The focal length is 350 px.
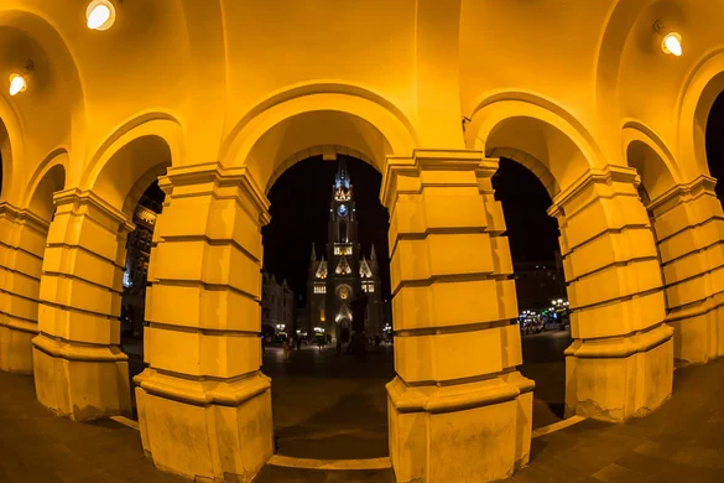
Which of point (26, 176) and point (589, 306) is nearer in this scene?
point (589, 306)

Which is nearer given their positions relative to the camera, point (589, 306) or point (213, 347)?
point (213, 347)

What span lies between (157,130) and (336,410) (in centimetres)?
670

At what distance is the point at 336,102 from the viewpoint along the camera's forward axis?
5.65 m

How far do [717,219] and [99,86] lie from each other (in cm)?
1246

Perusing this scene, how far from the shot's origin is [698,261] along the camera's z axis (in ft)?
23.7

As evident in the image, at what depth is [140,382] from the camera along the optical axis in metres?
4.99

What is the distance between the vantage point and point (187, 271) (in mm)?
4838

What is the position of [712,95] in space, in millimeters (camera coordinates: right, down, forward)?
(7347, -3054, 7459)

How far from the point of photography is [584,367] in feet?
20.3

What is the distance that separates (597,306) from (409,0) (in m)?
5.86

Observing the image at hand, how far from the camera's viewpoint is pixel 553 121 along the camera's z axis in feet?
20.9

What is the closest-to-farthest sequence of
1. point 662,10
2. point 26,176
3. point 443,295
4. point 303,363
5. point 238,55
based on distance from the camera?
point 443,295, point 238,55, point 662,10, point 26,176, point 303,363

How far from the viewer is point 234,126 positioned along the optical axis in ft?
17.6

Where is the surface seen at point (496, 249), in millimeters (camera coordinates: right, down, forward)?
(2012, 118, 5305)

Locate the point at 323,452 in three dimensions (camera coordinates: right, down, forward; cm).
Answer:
(-57, 312, 527)

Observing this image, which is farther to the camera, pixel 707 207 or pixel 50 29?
pixel 707 207

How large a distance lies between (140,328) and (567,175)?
39.5m

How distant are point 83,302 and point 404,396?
246 inches

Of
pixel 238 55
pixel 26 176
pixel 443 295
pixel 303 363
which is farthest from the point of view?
pixel 303 363

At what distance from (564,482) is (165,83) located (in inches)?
323

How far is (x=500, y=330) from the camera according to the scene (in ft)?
16.0

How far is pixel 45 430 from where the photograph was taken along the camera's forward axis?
5.58 m
